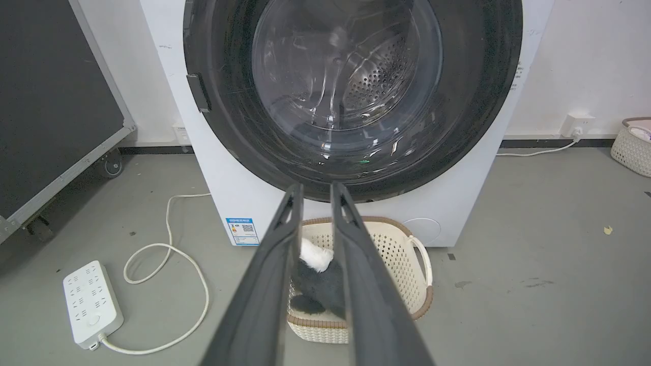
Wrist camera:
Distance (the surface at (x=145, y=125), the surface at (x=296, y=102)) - 98.8 centimetres
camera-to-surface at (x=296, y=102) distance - 46.3 centimetres
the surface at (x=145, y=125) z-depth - 109.7 centimetres
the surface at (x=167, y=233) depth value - 78.4 centimetres
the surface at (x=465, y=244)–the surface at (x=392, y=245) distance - 26.6 centimetres
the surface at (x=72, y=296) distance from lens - 59.8 centimetres
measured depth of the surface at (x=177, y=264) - 68.8 centimetres
